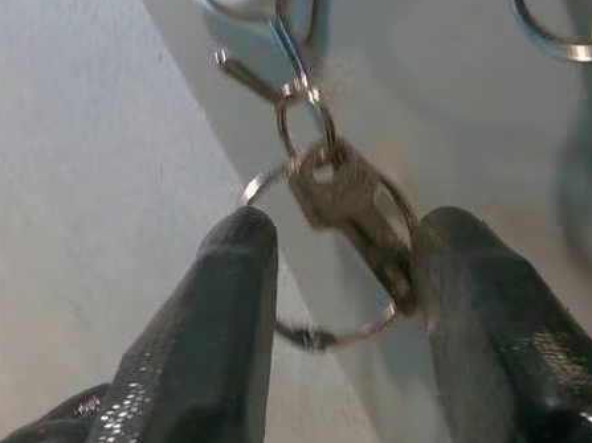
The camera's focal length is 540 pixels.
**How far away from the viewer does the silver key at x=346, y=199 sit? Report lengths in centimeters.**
Approximately 11.7cm

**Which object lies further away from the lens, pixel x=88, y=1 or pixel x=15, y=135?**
Pixel x=15, y=135

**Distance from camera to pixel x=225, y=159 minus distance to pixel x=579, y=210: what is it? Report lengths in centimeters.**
Approximately 6.6cm

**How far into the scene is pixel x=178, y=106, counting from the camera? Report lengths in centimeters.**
Approximately 16.3cm

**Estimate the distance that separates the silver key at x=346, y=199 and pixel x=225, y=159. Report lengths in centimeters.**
Approximately 5.0cm

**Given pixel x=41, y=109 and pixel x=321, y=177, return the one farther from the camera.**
Pixel x=41, y=109

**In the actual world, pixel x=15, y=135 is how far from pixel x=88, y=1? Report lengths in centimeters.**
Approximately 13.9cm

